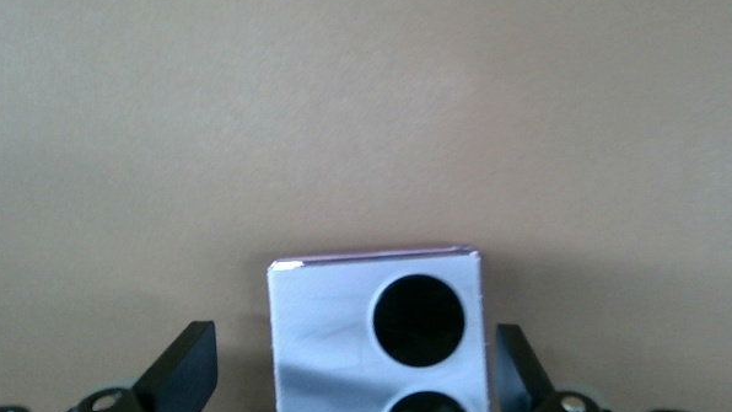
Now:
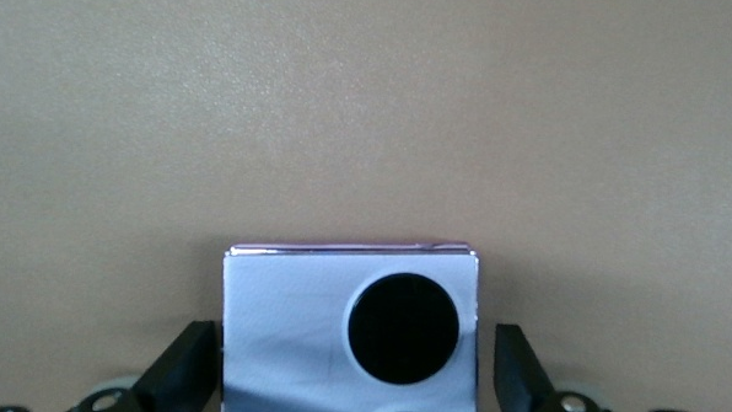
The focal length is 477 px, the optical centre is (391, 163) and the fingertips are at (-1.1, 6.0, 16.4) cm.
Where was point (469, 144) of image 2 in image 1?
[467, 157]
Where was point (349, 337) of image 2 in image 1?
[374, 330]
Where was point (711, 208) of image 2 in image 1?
[696, 196]
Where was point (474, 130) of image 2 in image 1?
[471, 145]
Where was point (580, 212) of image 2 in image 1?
[573, 208]
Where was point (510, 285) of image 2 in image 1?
[513, 278]
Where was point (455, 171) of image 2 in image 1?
[456, 182]
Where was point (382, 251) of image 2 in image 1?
[396, 257]
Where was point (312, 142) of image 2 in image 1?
[331, 168]
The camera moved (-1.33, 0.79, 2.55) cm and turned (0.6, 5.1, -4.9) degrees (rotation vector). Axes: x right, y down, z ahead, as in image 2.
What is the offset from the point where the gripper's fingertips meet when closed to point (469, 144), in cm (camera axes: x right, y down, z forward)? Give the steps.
Same point in image 1: (467, 157)
Lens distortion: small
With the camera's turn undone = (467, 157) rotated by (-0.6, -5.1, 4.9) degrees = (424, 167)
Disparity in x = 424 - 469 = -45 px
Pixels from centre = 424 - 391 = 33 px
Depth = (focal length × move right - pixels from centre × move ahead) / disparity = (477 × (-1.33) - 33 × 2.55) / (-45) = (-634.41 - 84.15) / (-45) = -718.56 / (-45) = 16.0 cm
Right of the camera = (x - centre x) × depth / focal length = (469 - 391) × 16.0 / 477 = 2.6 cm
Down from the camera = (y - centre y) × depth / focal length = (144 - 163) × 16.0 / 477 = -0.6 cm
Offset = (right, down, depth) - fingertips = (2.6, -0.6, 16.0) - (-1.1, 6.0, 16.4) = (3.7, -6.6, -0.4) cm
Between the fingers? no
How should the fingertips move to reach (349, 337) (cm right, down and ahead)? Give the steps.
Same point in image 1: (374, 330)
Lens distortion: small
With the camera's turn undone = (374, 330) rotated by (-0.6, -5.1, 4.9) degrees = (316, 333)
Disparity in x = 316 - 349 = -33 px
Pixels from centre = 316 - 391 = -75 px
Depth = (focal length × move right - pixels from centre × move ahead) / disparity = (477 × (-1.33) - (-75) × 2.55) / (-33) = (-634.41 - (-191.25)) / (-33) = -443.16 / (-33) = 13.4 cm
Right of the camera = (x - centre x) × depth / focal length = (349 - 391) × 13.4 / 477 = -1.2 cm
Down from the camera = (y - centre y) × depth / focal length = (337 - 163) × 13.4 / 477 = 4.9 cm
Offset = (right, down, depth) - fingertips = (-1.2, 4.9, 13.4) - (-1.1, 6.0, 16.4) = (-0.1, -1.1, -3.0) cm
Between the fingers? maybe
